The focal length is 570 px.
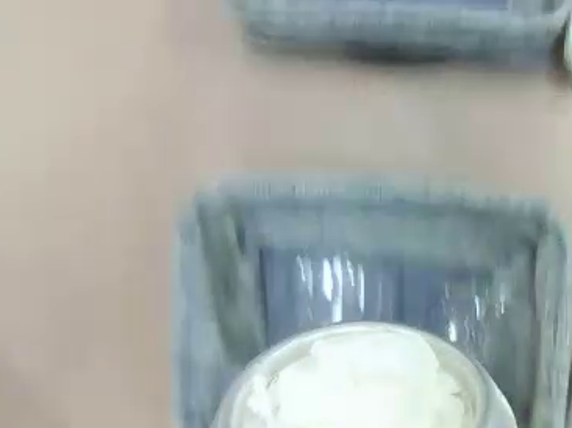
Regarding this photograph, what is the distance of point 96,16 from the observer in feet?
1.472

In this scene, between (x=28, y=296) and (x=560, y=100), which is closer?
(x=560, y=100)

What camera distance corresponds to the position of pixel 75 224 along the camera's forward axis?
445 mm

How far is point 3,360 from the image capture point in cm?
46.1

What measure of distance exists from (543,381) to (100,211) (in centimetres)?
34.6

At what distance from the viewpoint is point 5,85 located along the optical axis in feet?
1.537

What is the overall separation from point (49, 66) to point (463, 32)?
13.40 inches

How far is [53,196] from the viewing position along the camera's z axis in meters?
0.451

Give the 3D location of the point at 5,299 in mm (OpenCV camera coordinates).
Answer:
(-251, 69, 461)

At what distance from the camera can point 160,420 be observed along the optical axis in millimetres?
424

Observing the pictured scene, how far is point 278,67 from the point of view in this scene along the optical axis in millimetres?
412

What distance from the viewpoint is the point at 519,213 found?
298 millimetres

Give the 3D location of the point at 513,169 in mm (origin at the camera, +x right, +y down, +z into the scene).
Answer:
(156, -33, 372)

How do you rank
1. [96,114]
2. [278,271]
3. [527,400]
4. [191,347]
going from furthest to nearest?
[96,114] → [278,271] → [527,400] → [191,347]

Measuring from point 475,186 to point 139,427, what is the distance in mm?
319

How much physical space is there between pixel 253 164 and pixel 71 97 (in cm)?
17.4

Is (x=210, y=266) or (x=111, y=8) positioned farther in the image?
(x=111, y=8)

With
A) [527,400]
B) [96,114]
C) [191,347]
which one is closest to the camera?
[191,347]

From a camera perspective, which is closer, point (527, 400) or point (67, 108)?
point (527, 400)

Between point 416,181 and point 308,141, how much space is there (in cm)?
8.2

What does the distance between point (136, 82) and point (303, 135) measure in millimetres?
144

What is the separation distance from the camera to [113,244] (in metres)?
0.437

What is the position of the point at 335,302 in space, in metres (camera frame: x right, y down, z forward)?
(0.034, 0.061, 0.392)
